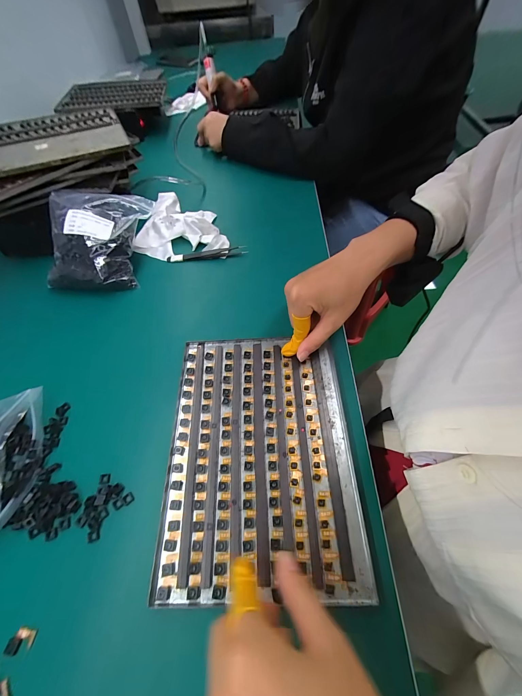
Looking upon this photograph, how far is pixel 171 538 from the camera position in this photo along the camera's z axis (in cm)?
24.1

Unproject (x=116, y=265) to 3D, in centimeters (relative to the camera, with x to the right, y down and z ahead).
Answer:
(-20.6, -11.8, 38.9)

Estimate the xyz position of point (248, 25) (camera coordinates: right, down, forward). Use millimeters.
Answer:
(-56, -1508, 1267)

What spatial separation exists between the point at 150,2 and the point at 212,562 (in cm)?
178.3

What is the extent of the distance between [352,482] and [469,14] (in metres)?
0.794

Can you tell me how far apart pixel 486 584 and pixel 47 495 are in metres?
0.357

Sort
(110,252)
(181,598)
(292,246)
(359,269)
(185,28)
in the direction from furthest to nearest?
(185,28)
(292,246)
(110,252)
(359,269)
(181,598)

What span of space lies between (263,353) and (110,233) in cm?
28.4

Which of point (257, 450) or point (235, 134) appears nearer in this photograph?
point (257, 450)

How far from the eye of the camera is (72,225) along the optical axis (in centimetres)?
37.5

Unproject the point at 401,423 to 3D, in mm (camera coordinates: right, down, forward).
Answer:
(122, 66, 236)

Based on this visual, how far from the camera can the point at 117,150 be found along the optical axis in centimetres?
41.7

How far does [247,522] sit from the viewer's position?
24.3 cm

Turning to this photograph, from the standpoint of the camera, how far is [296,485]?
258 mm

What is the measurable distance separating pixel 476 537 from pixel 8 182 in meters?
0.648

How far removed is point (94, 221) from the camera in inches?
15.31

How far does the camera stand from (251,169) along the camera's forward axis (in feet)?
1.857

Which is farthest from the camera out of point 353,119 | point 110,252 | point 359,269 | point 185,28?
point 185,28

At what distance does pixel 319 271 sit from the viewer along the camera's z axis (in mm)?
289

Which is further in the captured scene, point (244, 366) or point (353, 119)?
point (353, 119)

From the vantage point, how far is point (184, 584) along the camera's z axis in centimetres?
22.3

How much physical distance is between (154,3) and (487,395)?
1.749 meters

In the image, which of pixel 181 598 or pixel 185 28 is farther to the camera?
pixel 185 28
